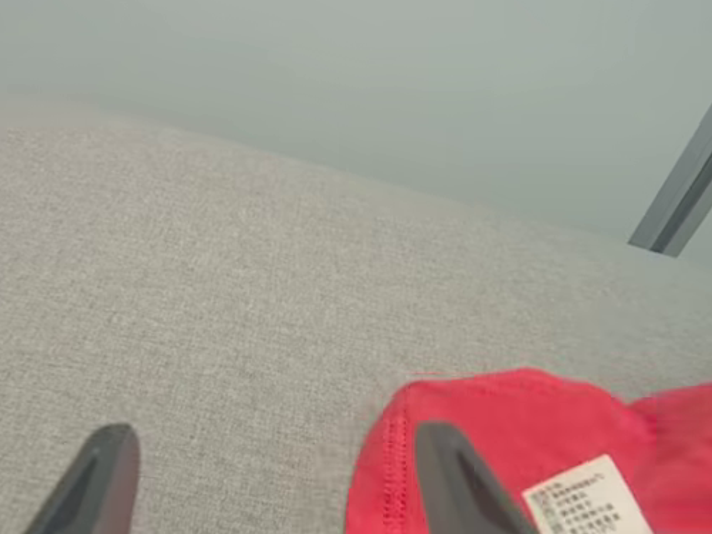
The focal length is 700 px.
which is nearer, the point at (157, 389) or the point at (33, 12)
point at (157, 389)
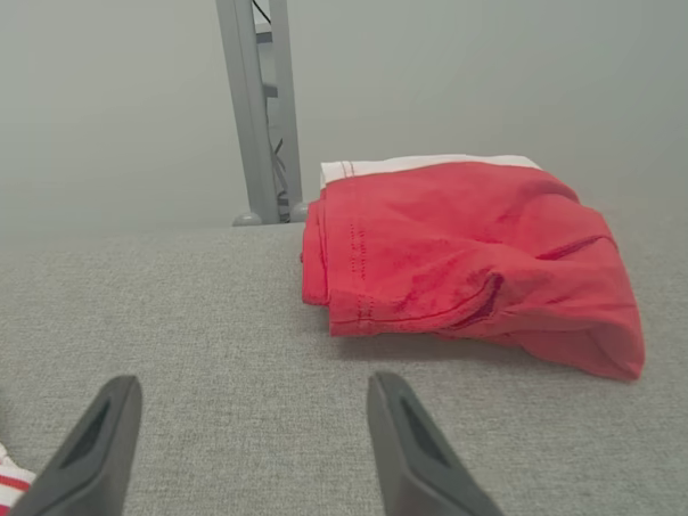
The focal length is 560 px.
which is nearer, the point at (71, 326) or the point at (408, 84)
point at (71, 326)
